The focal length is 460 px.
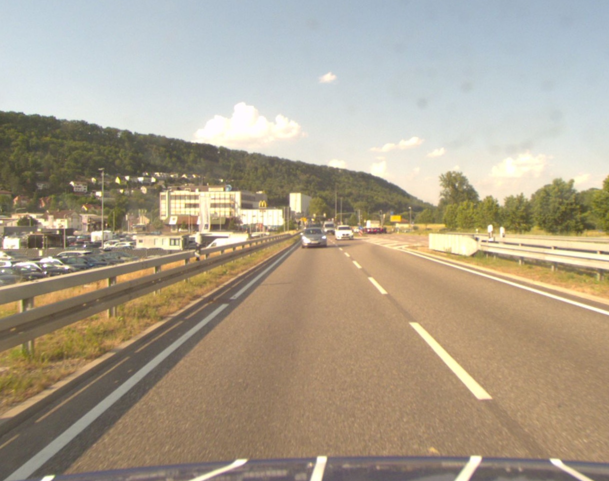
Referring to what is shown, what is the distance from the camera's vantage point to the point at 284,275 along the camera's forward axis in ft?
50.1

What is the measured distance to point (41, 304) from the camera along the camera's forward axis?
17.3 feet

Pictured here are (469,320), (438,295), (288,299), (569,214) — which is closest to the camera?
(469,320)

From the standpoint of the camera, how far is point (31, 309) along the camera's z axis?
16.8ft

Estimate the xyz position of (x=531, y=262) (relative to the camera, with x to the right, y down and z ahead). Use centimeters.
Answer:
(649, 61, 1269)

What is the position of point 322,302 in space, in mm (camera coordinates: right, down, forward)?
(419, 1317, 9821)

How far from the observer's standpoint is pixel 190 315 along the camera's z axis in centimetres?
844

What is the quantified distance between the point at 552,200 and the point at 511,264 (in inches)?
2286

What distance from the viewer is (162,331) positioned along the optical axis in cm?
717

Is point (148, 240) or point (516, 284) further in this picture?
point (148, 240)

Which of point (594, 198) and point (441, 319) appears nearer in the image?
point (441, 319)

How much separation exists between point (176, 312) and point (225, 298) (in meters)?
2.30

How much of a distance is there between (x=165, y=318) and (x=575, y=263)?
10.2 m

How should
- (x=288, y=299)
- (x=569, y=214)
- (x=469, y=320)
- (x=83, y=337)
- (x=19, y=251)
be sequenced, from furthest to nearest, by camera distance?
(x=569, y=214) → (x=19, y=251) → (x=288, y=299) → (x=469, y=320) → (x=83, y=337)

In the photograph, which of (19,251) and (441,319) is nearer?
(441,319)

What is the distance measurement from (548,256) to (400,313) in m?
5.65

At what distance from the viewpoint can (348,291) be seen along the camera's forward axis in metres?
12.6

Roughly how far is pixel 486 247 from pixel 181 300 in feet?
38.5

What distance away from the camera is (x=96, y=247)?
47858 mm

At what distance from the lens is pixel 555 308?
362 inches

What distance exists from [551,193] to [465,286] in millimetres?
62788

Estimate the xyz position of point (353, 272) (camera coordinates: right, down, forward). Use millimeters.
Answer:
(1901, 1204, 17384)

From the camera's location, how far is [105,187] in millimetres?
50636
